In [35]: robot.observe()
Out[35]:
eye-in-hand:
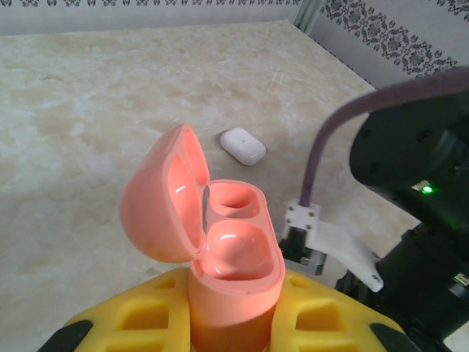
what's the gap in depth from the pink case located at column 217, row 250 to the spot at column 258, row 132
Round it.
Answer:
The spot at column 258, row 132 sits 16 inches further back.
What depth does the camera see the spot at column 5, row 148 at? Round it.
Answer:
It's 13 inches away.
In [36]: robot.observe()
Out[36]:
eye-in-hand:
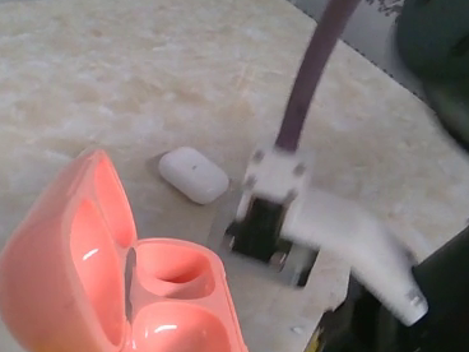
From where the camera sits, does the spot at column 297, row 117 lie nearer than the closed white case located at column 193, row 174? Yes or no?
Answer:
Yes
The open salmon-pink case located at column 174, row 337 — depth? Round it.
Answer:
Looks like 3 inches.
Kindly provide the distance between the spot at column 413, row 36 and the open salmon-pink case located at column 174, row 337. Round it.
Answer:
Best guess: 4 inches.
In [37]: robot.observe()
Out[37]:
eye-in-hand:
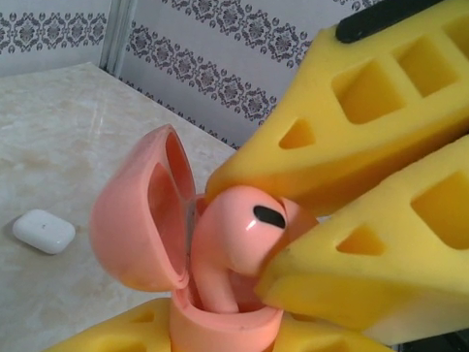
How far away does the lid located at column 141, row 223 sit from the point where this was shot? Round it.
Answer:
2 inches from the camera.
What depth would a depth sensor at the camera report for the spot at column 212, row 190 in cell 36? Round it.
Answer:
17 inches from the camera.
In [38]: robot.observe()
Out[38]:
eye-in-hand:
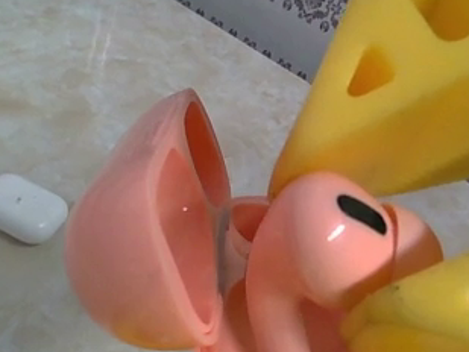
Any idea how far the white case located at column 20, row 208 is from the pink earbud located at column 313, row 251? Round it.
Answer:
~15 inches
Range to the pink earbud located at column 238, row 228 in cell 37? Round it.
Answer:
About 2 inches from the camera.
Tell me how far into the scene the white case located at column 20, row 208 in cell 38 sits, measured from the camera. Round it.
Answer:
The depth is 16 inches.
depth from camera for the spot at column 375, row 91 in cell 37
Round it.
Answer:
About 3 inches.
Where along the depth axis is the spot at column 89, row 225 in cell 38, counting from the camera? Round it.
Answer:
About 3 inches from the camera.
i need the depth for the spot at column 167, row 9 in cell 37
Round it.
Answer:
31 inches or so.
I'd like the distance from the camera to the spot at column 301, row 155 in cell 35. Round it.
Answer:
18 inches, roughly.
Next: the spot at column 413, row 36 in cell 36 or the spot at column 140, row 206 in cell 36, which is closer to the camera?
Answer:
The spot at column 413, row 36 in cell 36, it seems.
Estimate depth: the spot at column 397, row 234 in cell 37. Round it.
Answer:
2 inches, roughly.
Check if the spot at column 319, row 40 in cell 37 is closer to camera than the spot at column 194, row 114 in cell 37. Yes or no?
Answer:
Yes
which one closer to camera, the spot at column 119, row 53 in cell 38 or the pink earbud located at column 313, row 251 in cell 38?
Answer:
The pink earbud located at column 313, row 251 in cell 38 is nearer.
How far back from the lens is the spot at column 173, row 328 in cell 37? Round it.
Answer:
It's 3 inches away.
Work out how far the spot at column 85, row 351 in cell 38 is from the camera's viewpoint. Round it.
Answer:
Close to 14 inches.
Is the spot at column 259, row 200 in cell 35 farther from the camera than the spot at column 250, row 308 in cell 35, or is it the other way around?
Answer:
The spot at column 259, row 200 in cell 35, it's more distant.
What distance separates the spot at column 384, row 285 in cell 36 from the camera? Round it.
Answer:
About 7 inches.
